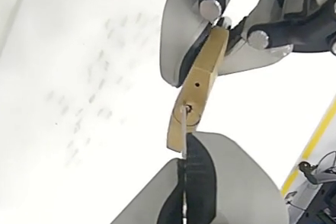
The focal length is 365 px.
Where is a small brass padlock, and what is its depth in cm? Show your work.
Location: (200, 74)
Edge pixels: (172, 150), (220, 23)
Apparent size = √((220 - 172)² + (150 - 23)²) = 136 px
Real size ≈ 5.5 cm
Distance from the camera = focal length × real size / apparent size = 365 × 5.5 / 136 = 14.8 cm
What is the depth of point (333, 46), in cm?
13.4
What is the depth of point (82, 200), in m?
0.358
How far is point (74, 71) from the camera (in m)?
0.268
